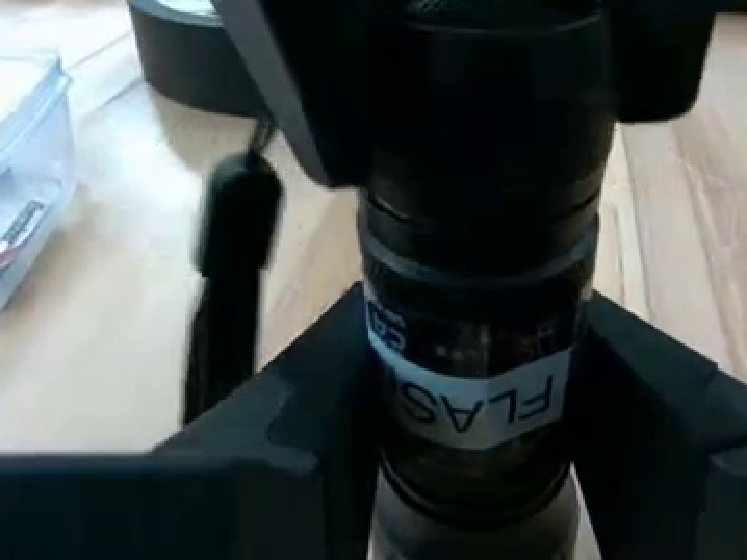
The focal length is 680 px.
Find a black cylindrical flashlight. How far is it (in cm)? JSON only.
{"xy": [492, 86], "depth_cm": 6.1}
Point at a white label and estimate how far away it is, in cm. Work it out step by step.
Pixel: (469, 413)
Endpoints: (390, 385), (563, 405)
Apparent span = sqrt((563 - 390)^2 + (405 - 385)^2) = 174 px
True span: about 2.1 cm
Distance from the camera = focal length * true span / apparent span = 680 * 2.1 / 174 = 8.2 cm
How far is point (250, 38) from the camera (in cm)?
6.3
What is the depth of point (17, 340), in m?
0.18
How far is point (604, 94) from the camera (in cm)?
6.6
